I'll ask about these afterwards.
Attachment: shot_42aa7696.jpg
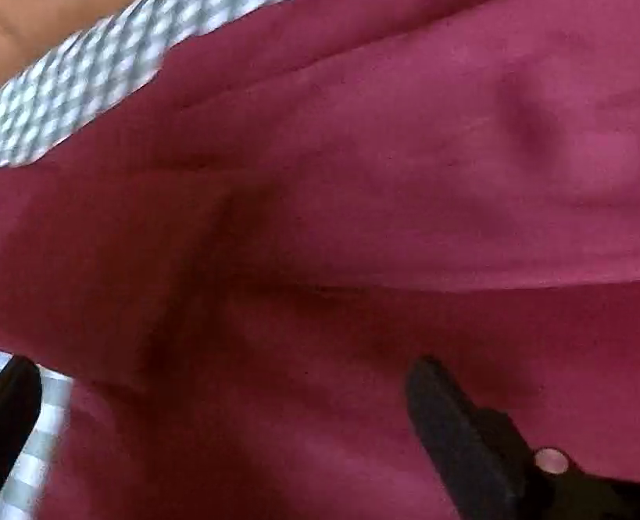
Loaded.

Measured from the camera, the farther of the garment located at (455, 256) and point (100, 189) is point (100, 189).
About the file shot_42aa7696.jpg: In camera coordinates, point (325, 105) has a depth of seven inches.
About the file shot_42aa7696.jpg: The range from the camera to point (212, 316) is seven inches.
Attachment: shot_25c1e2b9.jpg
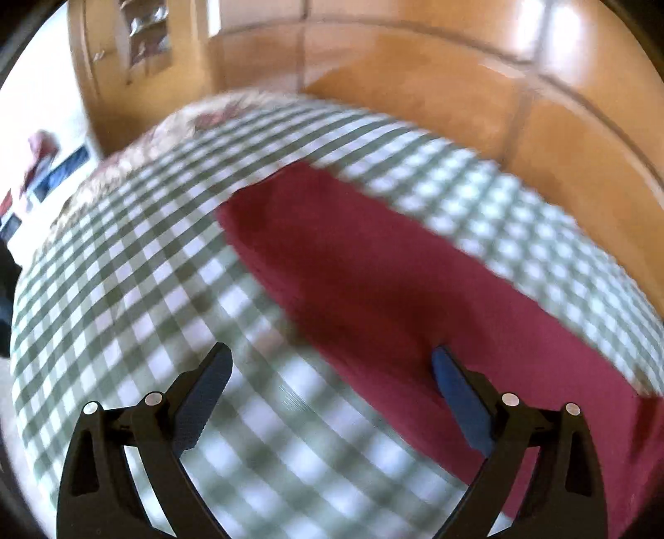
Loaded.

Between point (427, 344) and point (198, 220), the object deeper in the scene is point (198, 220).
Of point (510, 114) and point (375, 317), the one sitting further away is point (510, 114).
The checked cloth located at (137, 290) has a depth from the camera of six inches.
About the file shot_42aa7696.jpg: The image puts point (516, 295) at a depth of five inches.
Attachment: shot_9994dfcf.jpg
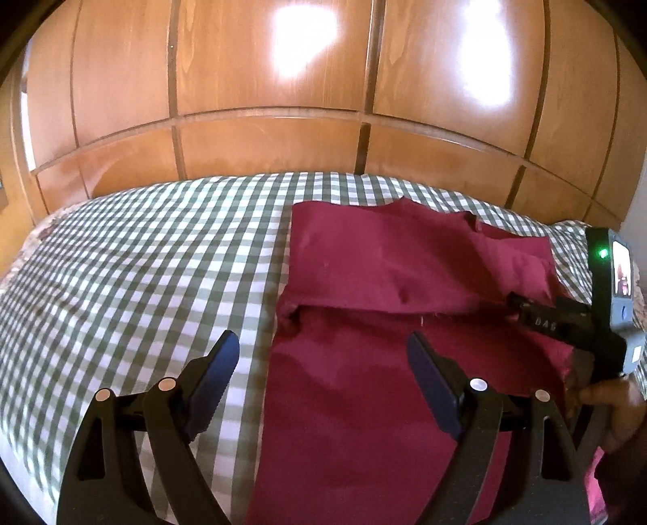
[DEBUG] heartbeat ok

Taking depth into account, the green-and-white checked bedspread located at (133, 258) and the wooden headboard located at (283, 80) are fifteen inches apart.
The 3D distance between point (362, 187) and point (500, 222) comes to eleven inches.
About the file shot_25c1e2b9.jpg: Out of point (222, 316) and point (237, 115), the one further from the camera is point (237, 115).
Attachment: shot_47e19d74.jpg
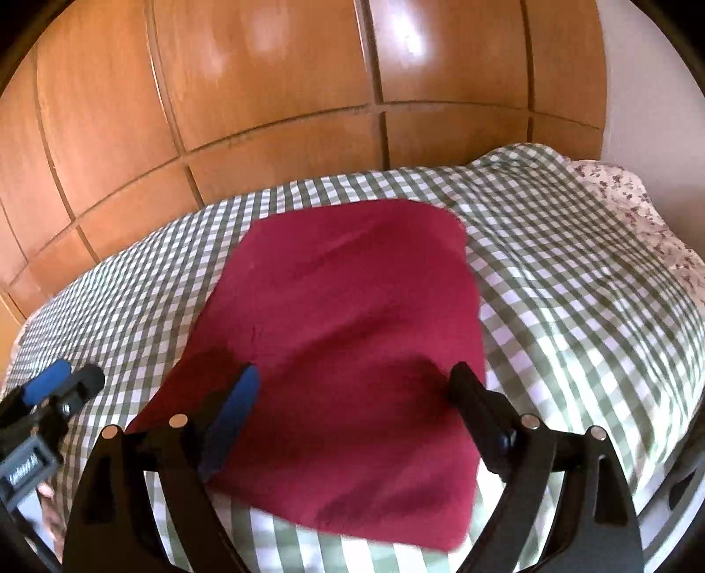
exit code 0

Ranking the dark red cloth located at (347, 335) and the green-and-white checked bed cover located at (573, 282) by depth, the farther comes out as the green-and-white checked bed cover.
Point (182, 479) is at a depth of two inches.
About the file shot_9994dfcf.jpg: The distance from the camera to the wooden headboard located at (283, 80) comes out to fourteen inches.
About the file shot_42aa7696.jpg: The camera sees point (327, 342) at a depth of six inches.
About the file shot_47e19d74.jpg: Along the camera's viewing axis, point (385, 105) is sixteen inches out.
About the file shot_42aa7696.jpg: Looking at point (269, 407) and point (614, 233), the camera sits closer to point (614, 233).
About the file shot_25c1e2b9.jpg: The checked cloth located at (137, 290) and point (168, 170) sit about six inches from each other.
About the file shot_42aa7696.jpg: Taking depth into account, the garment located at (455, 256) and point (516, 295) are one inch apart.
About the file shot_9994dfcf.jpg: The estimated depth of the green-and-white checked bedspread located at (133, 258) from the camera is ten inches.
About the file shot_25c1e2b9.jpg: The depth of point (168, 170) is eight inches.
